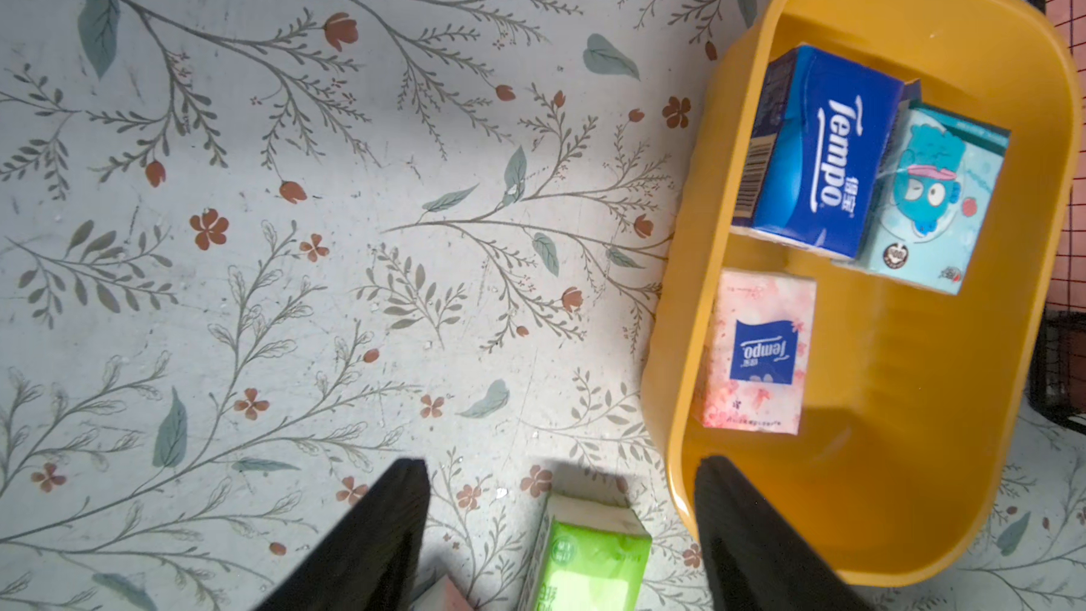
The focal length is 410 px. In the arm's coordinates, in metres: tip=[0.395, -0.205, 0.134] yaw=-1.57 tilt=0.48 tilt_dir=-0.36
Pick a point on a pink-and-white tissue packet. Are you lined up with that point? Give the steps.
Pink-and-white tissue packet: at (751, 377)
Going straight down, the gripper lands at: (514, 346)
Error right in the image ≈ 0.111 m
Error up in the image ≈ -0.011 m
Image right, in the arm's axes = (cos(yaw), sin(yaw)) = (cos(-1.57), sin(-1.57)) = (0.001, -1.000)
Image up, in the arm's axes = (-sin(yaw), cos(yaw)) = (1.000, 0.001)
Move = error right × image right + error up × image up = 0.111 × (0.001, -1.000) + (-0.011) × (1.000, 0.001) = (-0.011, -0.111) m
Goal = tip + move = (0.395, -0.205) + (-0.011, -0.111) = (0.384, -0.316) m
Distance to move = √((-0.011)² + (-0.111)²) = 0.112 m
Lined up (within 0.02 m)? 0.112 ≥ 0.02, so no
